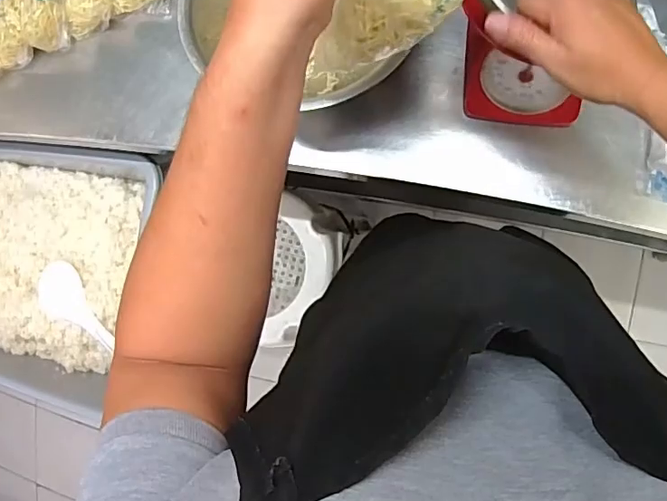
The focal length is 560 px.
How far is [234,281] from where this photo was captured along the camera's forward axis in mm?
350

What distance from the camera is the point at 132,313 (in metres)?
0.353

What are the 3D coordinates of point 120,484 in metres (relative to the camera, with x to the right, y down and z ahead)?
(-0.114, 0.119, 0.256)

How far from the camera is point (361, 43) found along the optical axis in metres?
0.407

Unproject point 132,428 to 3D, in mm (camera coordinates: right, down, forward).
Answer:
(-115, 97, 287)

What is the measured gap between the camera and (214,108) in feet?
1.002

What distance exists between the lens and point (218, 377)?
14.13 inches

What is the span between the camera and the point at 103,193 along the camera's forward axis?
0.937m

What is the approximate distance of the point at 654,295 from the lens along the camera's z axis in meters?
1.376

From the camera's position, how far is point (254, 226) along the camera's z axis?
1.145 feet

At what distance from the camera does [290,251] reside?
1.074 metres

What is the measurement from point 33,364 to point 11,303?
123 millimetres

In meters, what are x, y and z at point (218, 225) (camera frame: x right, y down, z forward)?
(-0.069, -0.016, 0.332)
